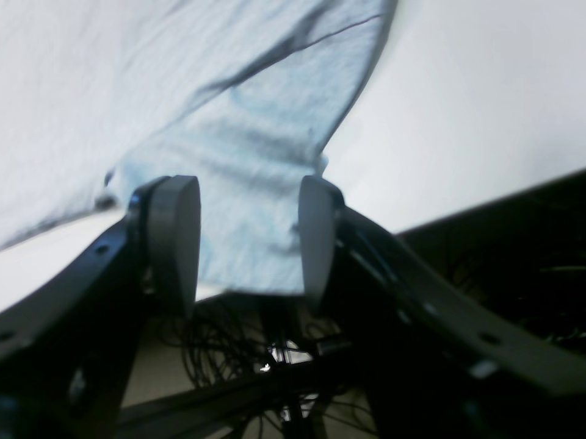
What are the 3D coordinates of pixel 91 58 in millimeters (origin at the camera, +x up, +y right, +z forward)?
(160, -201, 316)

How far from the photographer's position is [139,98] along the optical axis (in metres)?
0.286

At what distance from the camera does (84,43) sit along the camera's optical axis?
0.322 m

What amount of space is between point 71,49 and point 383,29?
31.4 cm

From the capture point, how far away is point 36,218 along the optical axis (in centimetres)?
29.0

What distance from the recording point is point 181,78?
26.9 cm

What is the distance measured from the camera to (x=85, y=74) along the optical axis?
0.316 metres

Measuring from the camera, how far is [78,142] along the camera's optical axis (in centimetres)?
30.2

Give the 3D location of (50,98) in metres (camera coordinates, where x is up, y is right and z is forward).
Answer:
(0.127, -0.253, 0.328)

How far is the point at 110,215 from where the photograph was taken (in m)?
0.269

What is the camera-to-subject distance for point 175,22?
11.10 inches

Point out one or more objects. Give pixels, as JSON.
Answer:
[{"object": "sleeve", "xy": [248, 182]}]
